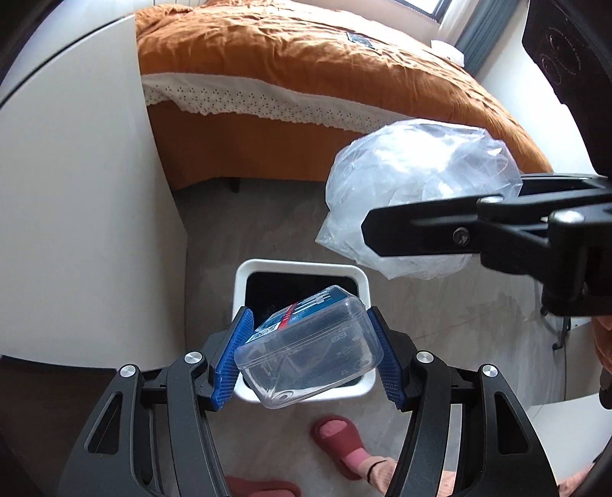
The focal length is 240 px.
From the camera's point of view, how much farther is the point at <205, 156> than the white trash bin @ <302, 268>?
About 13.4cm
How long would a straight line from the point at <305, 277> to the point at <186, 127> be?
About 39.2cm
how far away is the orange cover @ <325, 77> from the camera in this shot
About 36.3cm
